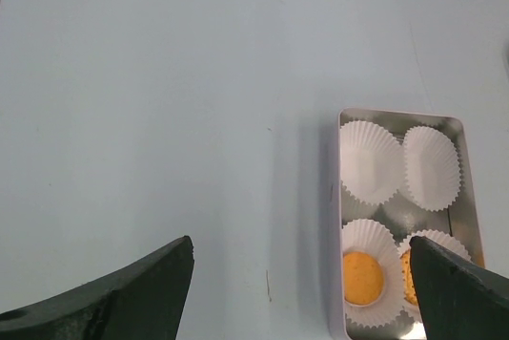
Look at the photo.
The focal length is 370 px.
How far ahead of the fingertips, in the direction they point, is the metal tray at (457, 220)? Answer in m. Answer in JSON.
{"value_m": 0.109}
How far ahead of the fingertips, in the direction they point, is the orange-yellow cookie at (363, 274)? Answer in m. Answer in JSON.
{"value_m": 0.069}
